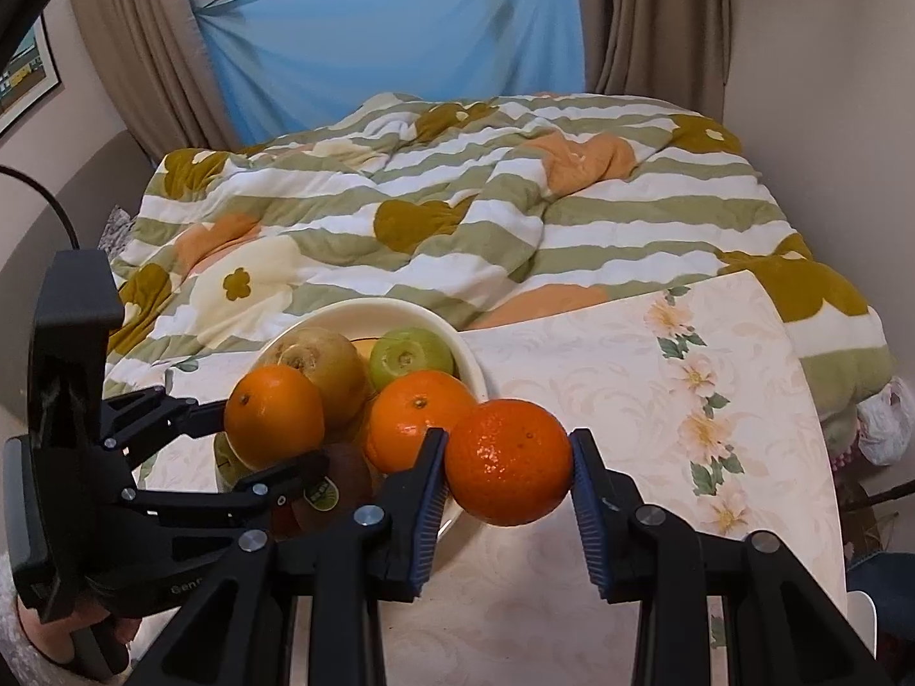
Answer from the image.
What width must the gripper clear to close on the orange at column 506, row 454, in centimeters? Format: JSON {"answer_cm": 3.5}
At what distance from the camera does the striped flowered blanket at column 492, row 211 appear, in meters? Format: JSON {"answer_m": 0.585}
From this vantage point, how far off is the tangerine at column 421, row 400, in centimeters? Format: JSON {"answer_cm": 18.2}
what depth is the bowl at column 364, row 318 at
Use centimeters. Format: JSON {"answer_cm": 28.3}
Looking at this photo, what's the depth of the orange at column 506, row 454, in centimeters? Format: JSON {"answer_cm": 10.0}
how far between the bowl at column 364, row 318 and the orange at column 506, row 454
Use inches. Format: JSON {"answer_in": 8.5}
